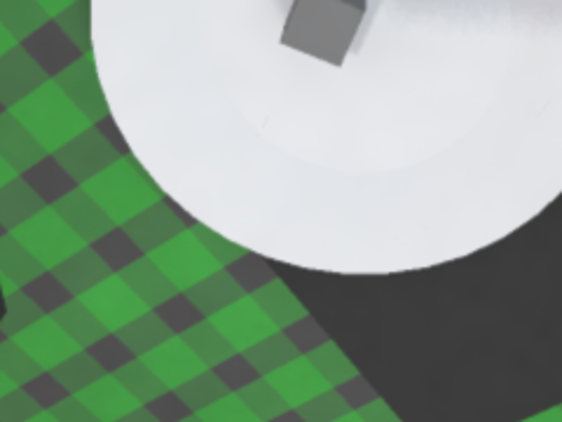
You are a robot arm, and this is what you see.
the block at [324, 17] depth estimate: 15.0 inches
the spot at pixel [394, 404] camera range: 21.0 inches
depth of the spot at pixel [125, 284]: 20.0 inches
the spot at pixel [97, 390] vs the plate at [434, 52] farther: The spot at pixel [97, 390]
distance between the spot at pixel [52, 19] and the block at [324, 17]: 5.3 inches
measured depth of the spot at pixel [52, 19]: 17.0 inches
